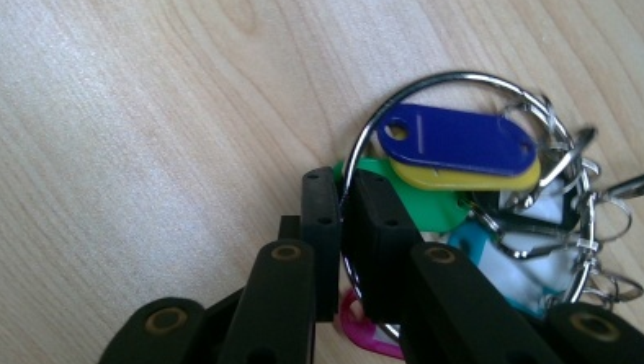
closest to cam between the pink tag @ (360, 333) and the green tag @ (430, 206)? The pink tag
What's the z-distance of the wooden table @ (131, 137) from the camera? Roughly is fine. 4 inches
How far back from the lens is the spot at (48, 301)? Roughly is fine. 4 inches
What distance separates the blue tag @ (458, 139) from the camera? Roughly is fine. 4 inches
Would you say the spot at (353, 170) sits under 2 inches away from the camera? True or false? False
